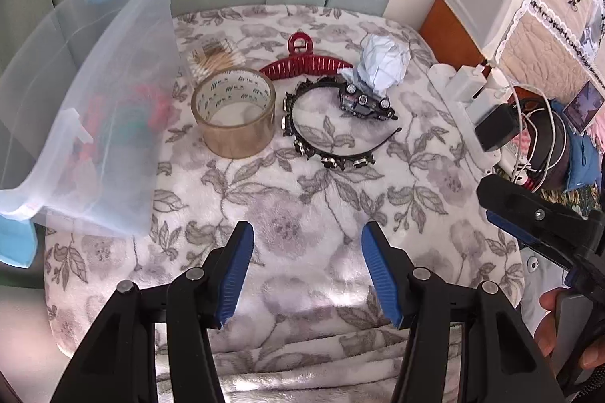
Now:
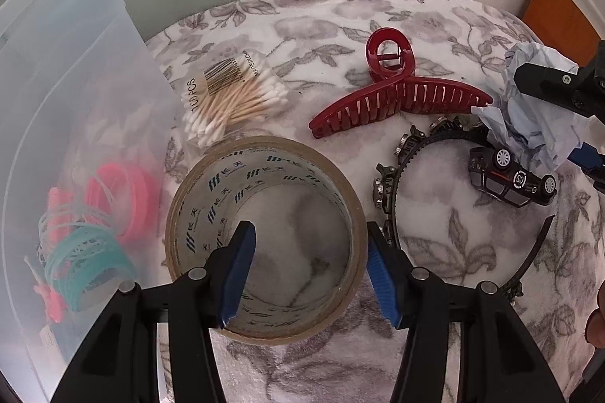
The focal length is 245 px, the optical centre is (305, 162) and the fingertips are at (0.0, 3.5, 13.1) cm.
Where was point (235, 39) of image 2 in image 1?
[216, 33]
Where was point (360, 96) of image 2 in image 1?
[280, 61]
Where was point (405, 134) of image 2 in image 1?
[301, 81]
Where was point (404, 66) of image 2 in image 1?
[306, 50]
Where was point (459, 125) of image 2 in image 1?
[334, 80]
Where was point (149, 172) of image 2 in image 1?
[164, 96]
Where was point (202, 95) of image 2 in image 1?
[201, 58]
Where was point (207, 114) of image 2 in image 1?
[204, 66]
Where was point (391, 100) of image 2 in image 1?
[296, 65]
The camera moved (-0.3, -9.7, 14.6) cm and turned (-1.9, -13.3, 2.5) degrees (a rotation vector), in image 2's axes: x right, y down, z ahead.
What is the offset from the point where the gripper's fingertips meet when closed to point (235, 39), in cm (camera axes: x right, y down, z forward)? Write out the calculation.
In image 1: (216, 33)
Lens distortion: too large to triangulate
Estimated depth: about 22.2 cm
Right of the camera: about -7.3 cm
Down from the camera: about -12.8 cm
Offset = (right, down, depth) - fingertips = (-7.3, -12.8, 22.2) - (0.0, 3.5, 13.1) = (-7.3, -16.3, 9.1) cm
Between the fingers? no
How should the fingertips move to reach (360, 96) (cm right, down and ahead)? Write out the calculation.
In image 1: (280, 61)
Lens distortion: too large to triangulate
Estimated depth: about 13.7 cm
Right of the camera: about 3.2 cm
Down from the camera: about -3.9 cm
Offset = (right, down, depth) - fingertips = (3.2, -3.9, 13.7) - (0.0, 3.5, 13.1) = (3.2, -7.4, 0.6) cm
Between the fingers? no
